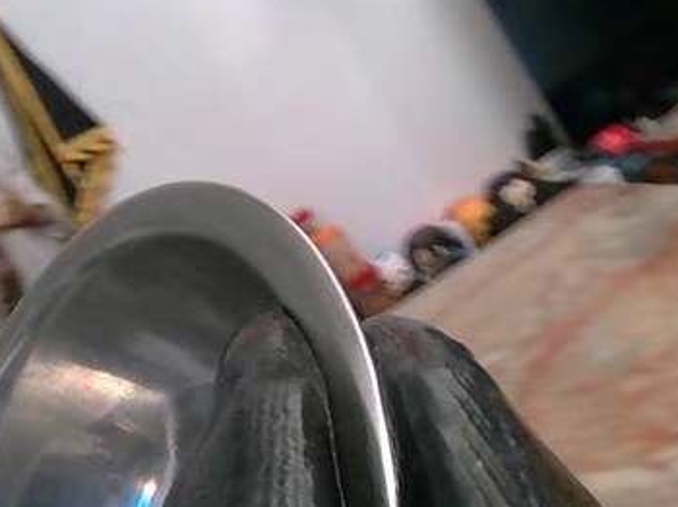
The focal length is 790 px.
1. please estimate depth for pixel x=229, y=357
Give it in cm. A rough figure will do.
Approximately 9cm
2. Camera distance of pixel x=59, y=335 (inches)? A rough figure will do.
Approximately 6in
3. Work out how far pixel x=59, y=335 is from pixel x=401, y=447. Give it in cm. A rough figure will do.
Approximately 11cm
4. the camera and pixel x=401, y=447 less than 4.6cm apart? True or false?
False
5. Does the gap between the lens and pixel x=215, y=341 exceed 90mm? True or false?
True
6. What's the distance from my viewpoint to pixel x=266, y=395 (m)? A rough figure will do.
Approximately 0.07m
